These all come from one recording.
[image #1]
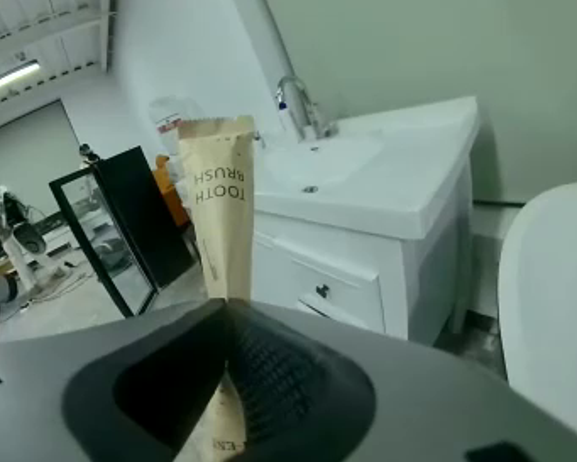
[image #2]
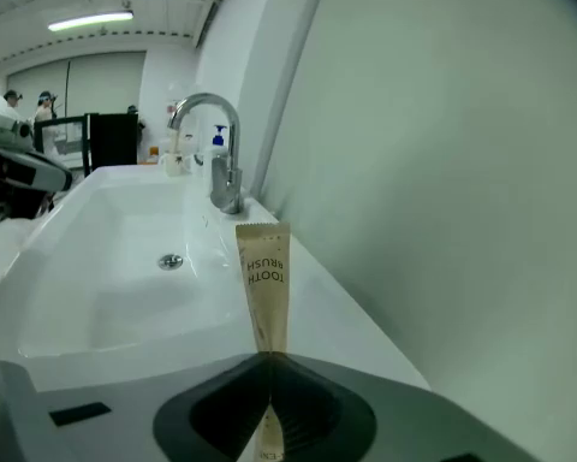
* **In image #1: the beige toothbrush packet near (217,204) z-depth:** 12.2 centimetres.
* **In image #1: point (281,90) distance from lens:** 74.6 centimetres.
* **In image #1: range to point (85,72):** 288.7 centimetres.
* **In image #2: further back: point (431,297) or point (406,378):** Point (431,297).
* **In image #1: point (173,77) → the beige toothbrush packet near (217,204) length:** 205.3 centimetres.
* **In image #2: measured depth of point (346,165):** 40.6 centimetres.
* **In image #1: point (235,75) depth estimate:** 110.3 centimetres.
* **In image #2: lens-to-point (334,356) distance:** 19.6 centimetres.
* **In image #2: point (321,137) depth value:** 46.7 centimetres.
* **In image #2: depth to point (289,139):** 58.6 centimetres.
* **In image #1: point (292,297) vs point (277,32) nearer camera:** Point (292,297).
